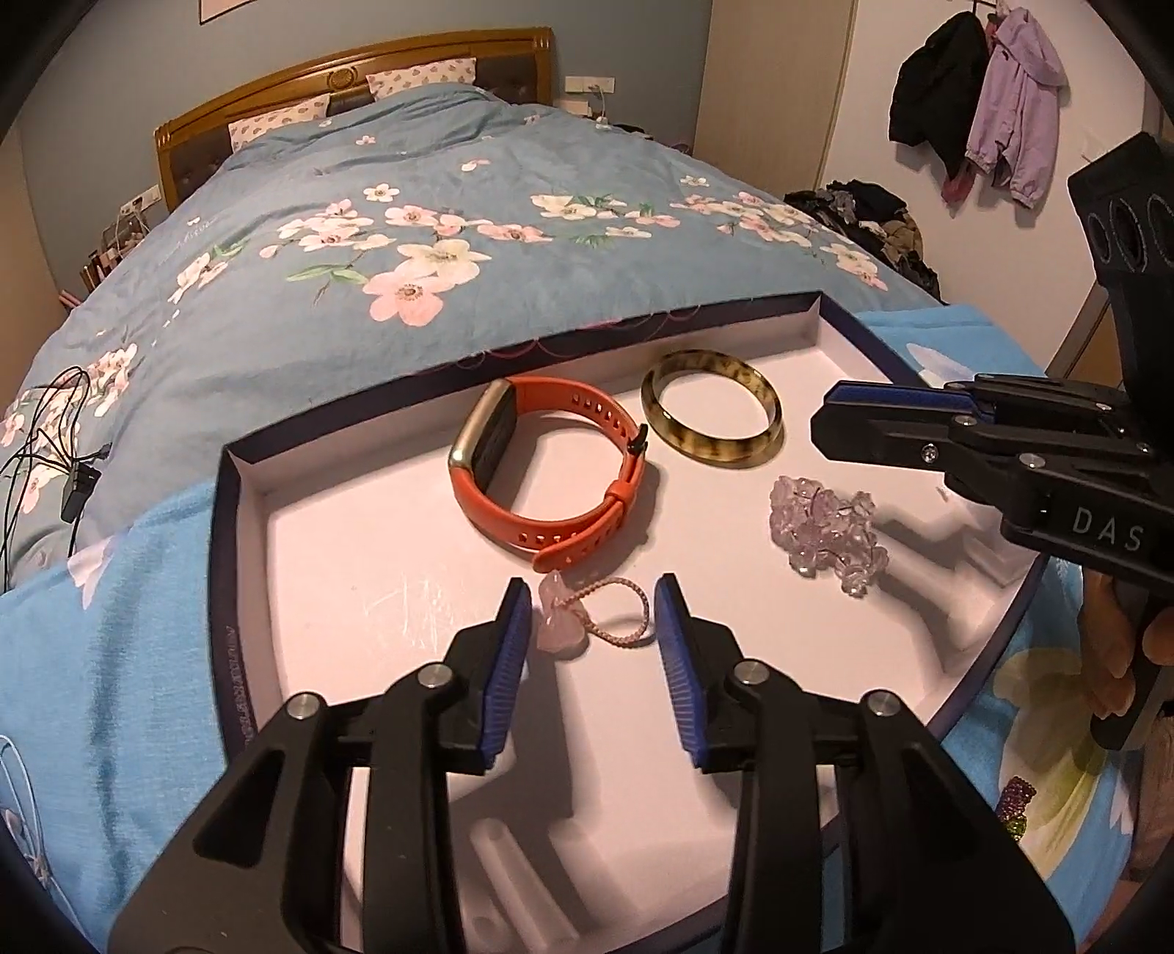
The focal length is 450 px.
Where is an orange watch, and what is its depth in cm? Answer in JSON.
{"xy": [556, 544], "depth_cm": 12.9}
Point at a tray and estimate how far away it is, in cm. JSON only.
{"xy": [348, 561], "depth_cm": 13.6}
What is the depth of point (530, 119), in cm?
117.2
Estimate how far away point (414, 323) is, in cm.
32.1
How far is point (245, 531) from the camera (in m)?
0.125
